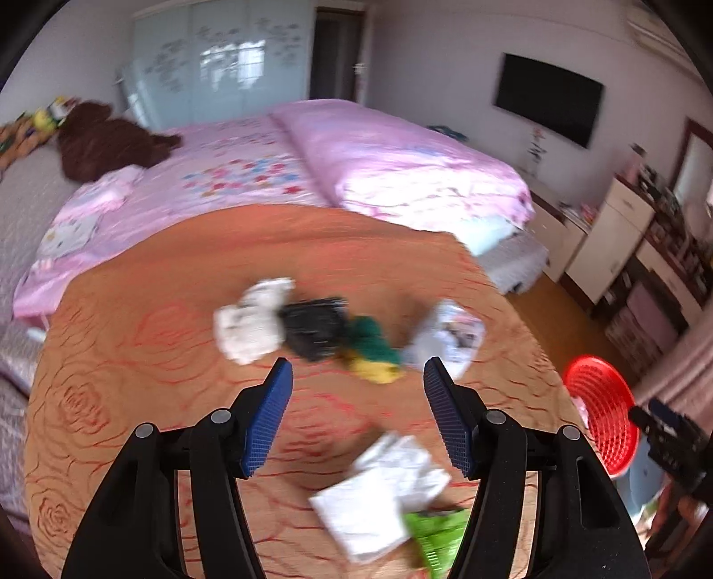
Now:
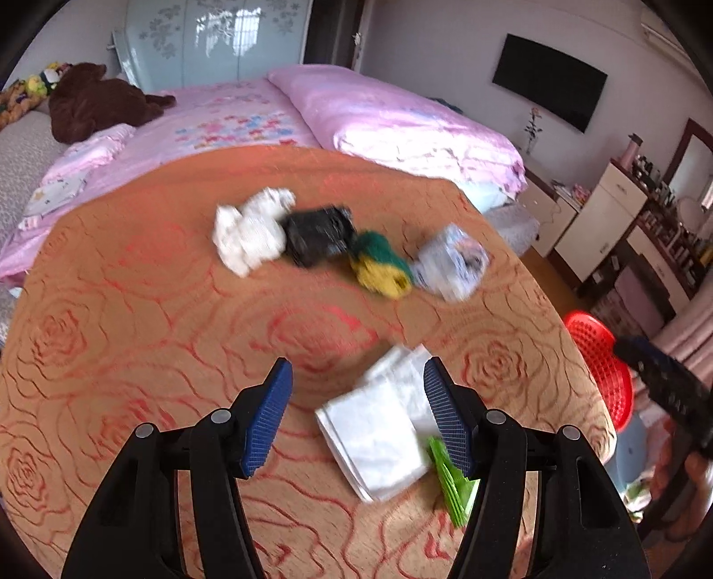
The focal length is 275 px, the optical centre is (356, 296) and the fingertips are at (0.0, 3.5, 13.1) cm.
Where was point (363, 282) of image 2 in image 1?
[356, 371]
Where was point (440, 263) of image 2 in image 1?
[431, 349]
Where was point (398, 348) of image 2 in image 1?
[388, 435]
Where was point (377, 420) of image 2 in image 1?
[365, 500]
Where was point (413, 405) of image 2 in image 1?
[400, 484]
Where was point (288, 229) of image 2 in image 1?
[287, 319]
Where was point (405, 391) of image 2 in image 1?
[394, 473]
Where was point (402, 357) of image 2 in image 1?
[391, 442]
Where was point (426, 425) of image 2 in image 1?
[411, 501]
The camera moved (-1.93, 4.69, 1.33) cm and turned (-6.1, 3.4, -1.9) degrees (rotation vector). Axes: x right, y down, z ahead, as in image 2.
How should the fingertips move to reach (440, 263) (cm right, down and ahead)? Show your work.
Same point in image 1: (431, 349)
Lens distortion: small
Corrected for the turn = (431, 349) rotated by (6.1, -3.4, 1.9) degrees = (411, 321)
Disparity in y = 321 - 263 = 58 px
Pixels from centre = 321 - 296 = 25 px
Depth = (focal length * move down - pixels from centre * move ahead) / disparity = (275 * 4.69 - 25 * 1.33) / 58 = (1289.75 - 33.25) / 58 = 1256.5 / 58 = 21.7 cm
Right of the camera ≈ 6.9 cm
Down from the camera ≈ -2.7 cm
Offset = (right, down, depth) - fingertips = (6.9, -2.7, 21.7) - (0.0, 3.5, 13.1) = (6.9, -6.2, 8.6) cm
Between the fingers? no
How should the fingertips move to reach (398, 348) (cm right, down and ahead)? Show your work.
Same point in image 1: (388, 435)
Lens distortion: too large to triangulate
Depth ≈ 17.4 cm
Right of the camera = (x - centre x) * depth / focal length = (398 - 356) * 17.4 / 275 = 2.7 cm
Down from the camera = (y - centre y) * depth / focal length = (348 - 296) * 17.4 / 275 = 3.3 cm
Offset = (right, down, depth) - fingertips = (2.7, 3.3, 17.4) - (0.0, 3.5, 13.1) = (2.7, -0.2, 4.3) cm
Between the fingers? no
